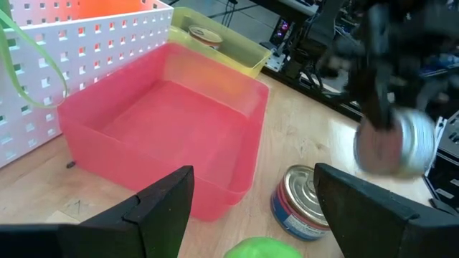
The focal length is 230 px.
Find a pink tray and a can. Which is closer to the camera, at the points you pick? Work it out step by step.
Pink tray: at (169, 115), depth ≈ 35.3 cm
Can: at (295, 206), depth ≈ 25.2 cm
Depths: 25.2 < 35.3
Answer: can
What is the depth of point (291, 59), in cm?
61.0
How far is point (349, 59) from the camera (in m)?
0.270
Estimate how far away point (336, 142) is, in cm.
48.0
